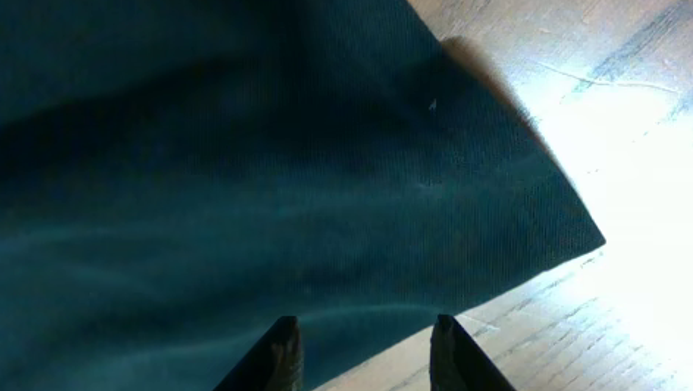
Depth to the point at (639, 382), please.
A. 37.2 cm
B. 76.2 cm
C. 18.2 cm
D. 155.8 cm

C

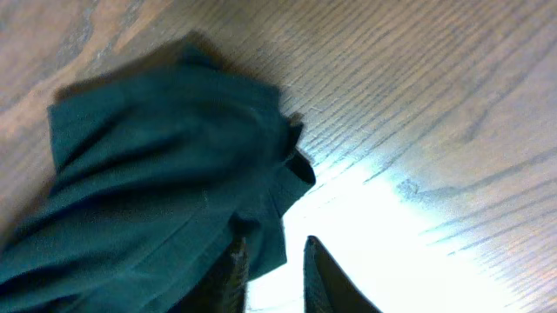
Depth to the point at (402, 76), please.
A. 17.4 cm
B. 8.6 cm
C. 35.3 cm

A

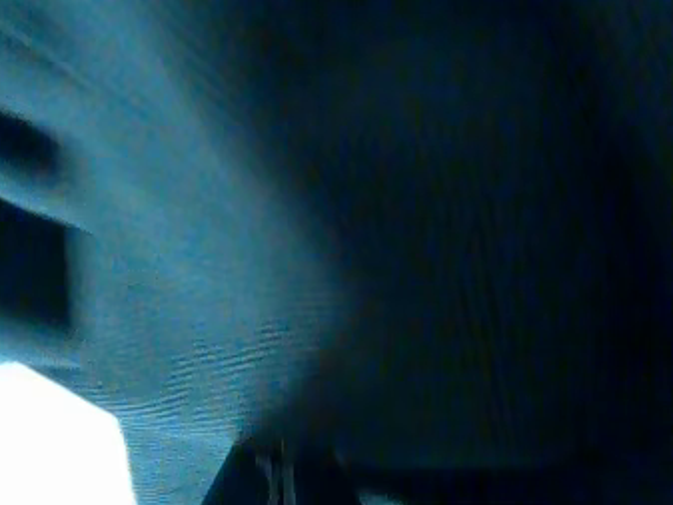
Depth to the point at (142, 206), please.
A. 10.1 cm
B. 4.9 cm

A

